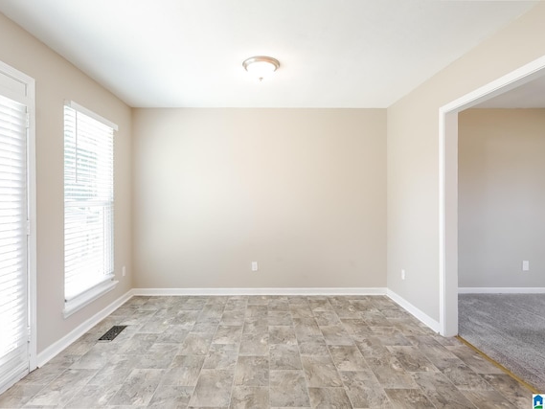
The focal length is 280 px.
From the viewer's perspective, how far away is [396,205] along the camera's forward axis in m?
3.80

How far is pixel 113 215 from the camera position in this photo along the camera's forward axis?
3.40 m

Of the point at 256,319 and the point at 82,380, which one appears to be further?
the point at 256,319

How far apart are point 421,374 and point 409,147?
245 centimetres

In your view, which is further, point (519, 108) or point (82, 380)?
point (519, 108)

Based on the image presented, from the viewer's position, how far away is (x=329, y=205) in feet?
13.2

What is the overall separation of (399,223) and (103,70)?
3.87 m

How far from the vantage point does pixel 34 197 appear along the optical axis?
82.1 inches

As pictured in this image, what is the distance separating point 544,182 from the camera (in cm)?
409

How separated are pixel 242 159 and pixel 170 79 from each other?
141 centimetres

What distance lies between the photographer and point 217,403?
5.92 feet

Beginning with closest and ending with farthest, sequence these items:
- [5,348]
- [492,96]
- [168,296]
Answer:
1. [5,348]
2. [492,96]
3. [168,296]

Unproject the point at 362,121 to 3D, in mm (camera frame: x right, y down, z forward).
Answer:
(1301, -1210, 4034)

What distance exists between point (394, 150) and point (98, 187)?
149 inches

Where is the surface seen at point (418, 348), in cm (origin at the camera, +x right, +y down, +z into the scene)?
(132, 131, 255)

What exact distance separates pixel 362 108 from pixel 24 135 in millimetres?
3850

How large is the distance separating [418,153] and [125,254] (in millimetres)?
3955

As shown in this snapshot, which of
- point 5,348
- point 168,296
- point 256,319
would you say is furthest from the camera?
point 168,296

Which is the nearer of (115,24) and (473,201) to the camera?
(115,24)

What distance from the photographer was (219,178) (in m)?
3.94

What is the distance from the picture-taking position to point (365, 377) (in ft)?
6.90

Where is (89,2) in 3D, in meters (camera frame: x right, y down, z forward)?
(-1.20, -1.32, 1.76)

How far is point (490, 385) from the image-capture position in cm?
202
